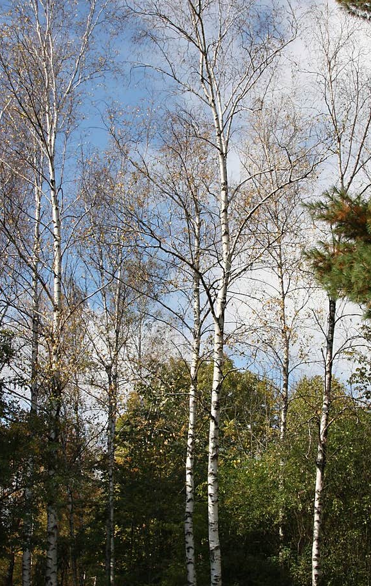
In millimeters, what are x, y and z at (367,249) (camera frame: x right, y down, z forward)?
(2306, -552, 8295)

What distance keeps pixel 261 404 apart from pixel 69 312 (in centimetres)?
1452

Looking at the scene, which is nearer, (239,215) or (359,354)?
(239,215)

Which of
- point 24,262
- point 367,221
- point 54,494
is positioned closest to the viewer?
point 367,221

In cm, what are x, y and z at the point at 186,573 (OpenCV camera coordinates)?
(1, 746, 1711)

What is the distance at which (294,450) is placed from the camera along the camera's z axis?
1761 centimetres

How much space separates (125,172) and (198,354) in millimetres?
4660

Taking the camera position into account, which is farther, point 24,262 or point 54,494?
point 24,262

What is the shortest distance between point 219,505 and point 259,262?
8.36 m

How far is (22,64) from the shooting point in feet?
53.1

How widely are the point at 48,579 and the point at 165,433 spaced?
25.3 feet

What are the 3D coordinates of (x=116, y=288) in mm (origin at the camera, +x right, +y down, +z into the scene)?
(-2138, -127, 20484)

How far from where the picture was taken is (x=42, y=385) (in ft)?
48.9

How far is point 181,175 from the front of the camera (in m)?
16.0

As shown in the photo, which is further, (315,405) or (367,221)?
(315,405)

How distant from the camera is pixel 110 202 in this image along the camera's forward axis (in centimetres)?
1541

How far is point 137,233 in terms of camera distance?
14.3 meters

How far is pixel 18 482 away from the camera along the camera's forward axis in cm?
1382

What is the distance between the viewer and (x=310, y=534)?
17.6 metres

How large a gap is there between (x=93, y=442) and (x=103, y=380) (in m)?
6.51

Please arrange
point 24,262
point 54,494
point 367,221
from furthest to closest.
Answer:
1. point 24,262
2. point 54,494
3. point 367,221

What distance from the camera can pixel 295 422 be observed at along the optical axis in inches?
725

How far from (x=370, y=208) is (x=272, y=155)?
30.5 feet
